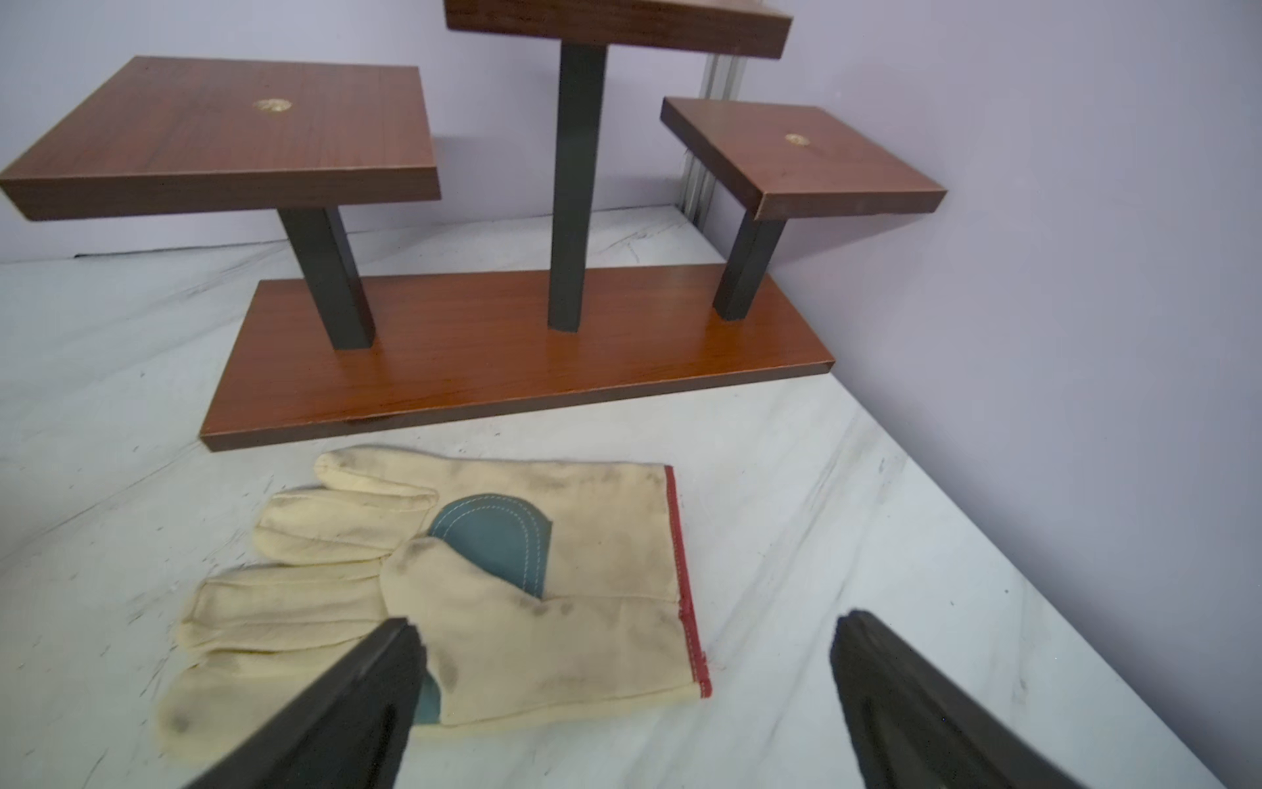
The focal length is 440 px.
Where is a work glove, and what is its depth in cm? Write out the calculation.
Location: (528, 560)
Opposite edges: (406, 451), (436, 733)
Apparent span = sqrt((436 - 406)**2 + (733 - 451)**2) = 284 px
True span ~ 14.5 cm
Distance = focal length * true span / apparent span = 440 * 14.5 / 284 = 22.5 cm
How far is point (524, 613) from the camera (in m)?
0.220
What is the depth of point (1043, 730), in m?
0.237
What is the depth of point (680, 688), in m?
0.212
